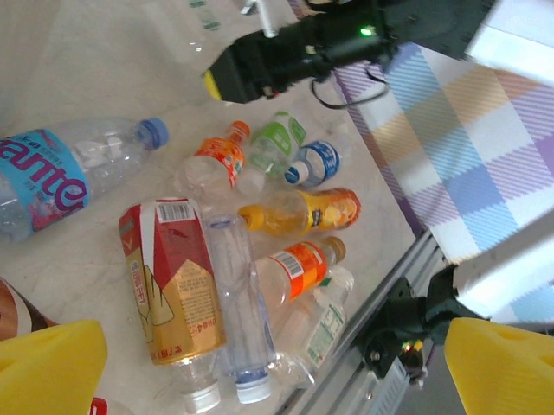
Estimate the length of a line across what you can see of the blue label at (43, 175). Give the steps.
Real span ~ 6.6 cm
Endpoints: (21, 134), (65, 216)
Span in pixels = sqrt((65 - 21)**2 + (216 - 134)**2) = 93 px
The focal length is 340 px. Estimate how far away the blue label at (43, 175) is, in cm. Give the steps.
Depth = focal length * real span / span in pixels = 340 * 6.6 / 93 = 24.1 cm
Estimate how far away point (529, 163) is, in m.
0.636
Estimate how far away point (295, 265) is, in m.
0.378
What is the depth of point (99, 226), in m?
0.316
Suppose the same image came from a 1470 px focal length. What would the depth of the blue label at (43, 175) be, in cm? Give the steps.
Depth = focal length * real span / span in pixels = 1470 * 6.6 / 93 = 104.3 cm
